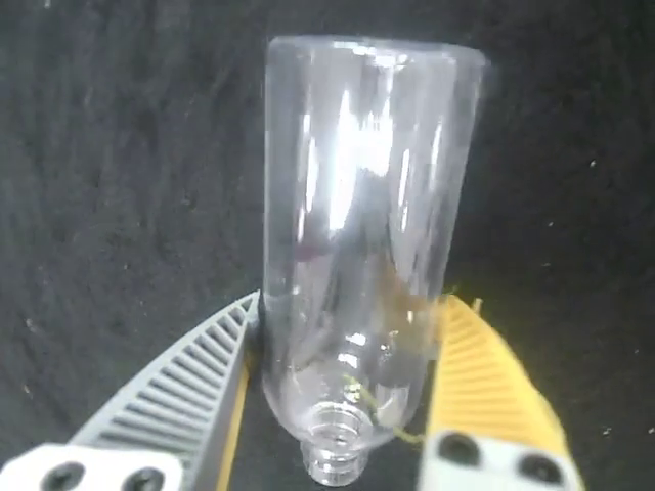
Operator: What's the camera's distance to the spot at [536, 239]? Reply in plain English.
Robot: I'd estimate 127 millimetres.
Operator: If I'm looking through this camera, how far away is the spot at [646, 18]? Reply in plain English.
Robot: 108 millimetres.
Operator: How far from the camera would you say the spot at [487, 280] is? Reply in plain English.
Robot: It's 132 millimetres away.
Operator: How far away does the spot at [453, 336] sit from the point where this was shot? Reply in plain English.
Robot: Roughly 111 millimetres from the viewpoint.
